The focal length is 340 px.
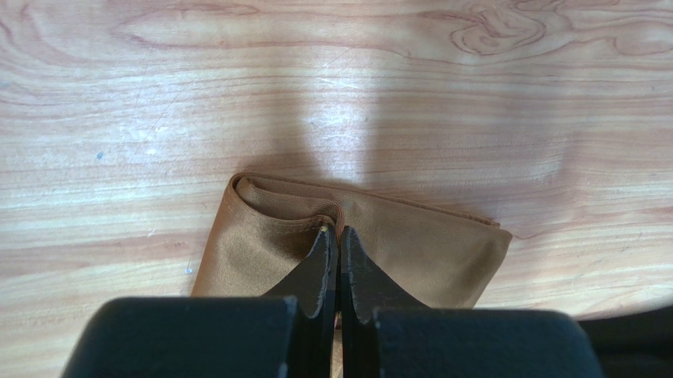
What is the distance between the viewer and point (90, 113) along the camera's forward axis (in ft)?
0.414

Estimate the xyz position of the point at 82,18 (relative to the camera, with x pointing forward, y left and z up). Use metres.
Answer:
(0.113, 0.087, 0.059)

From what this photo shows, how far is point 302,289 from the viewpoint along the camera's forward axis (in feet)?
0.267

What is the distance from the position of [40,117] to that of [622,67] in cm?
25.8

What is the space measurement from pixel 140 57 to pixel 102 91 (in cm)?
1.9

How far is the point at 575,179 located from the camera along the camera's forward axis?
19.6 cm

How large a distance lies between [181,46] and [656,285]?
0.359 metres

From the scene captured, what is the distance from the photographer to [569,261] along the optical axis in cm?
22.8

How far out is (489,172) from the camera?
180 millimetres

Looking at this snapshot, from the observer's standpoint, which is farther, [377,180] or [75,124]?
[377,180]

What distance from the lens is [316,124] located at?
0.148m

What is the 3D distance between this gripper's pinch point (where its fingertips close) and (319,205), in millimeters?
18

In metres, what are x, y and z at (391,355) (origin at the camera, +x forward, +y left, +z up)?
(0.030, -0.004, -0.015)

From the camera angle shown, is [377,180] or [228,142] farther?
[377,180]

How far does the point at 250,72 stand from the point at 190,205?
0.064 meters

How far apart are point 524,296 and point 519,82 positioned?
0.150m

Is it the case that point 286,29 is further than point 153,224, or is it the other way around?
point 153,224

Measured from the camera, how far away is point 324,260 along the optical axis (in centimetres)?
10.3

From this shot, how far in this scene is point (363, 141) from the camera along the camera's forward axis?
15.6 centimetres

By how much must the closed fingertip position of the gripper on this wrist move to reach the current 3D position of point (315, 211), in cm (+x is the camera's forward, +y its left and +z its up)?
(1.0, 1.1, 1.0)

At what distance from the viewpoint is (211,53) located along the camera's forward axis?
0.127 metres

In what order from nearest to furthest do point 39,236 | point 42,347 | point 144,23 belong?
point 144,23 → point 39,236 → point 42,347

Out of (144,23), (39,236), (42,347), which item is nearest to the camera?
(144,23)

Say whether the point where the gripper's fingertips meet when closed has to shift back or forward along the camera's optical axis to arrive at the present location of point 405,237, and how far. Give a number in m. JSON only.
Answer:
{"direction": "forward", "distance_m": 0.034}

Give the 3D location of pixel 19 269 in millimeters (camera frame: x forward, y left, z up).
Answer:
(146, 139, -34)

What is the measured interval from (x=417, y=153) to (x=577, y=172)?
0.339ft

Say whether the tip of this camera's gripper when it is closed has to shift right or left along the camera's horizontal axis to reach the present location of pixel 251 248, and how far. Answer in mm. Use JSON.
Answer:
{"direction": "left", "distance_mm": 40}
